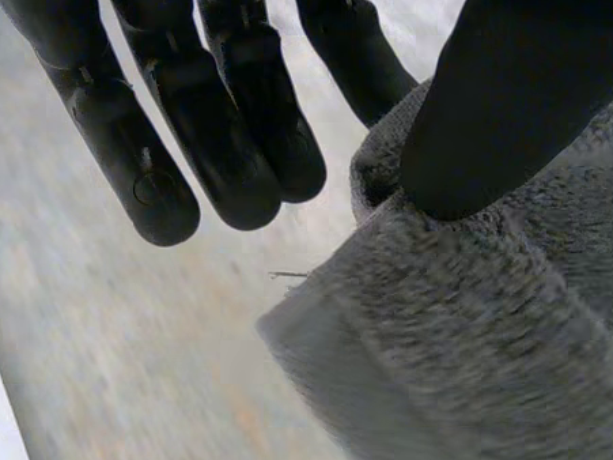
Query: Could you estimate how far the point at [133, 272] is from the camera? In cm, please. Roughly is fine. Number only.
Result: 63
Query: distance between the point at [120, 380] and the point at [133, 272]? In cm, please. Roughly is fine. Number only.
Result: 12
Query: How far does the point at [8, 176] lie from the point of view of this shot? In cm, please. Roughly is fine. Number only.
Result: 73
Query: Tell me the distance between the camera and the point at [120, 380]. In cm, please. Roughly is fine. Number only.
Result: 58
